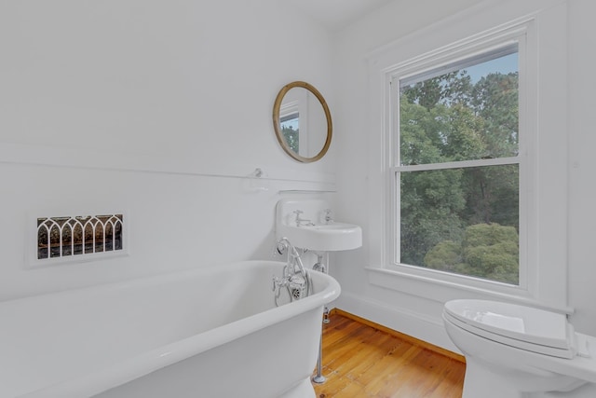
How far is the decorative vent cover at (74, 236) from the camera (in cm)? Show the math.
Endpoints: (36, 238), (123, 235)
Real span ≈ 39.5 cm
Span in pixels = √((123 − 36)² + (238 − 235)²) = 87 px
Focal length ≈ 280 px
Distance = focal length × real span ÷ span in pixels = 280 × 39.5 ÷ 87 = 127.1 cm
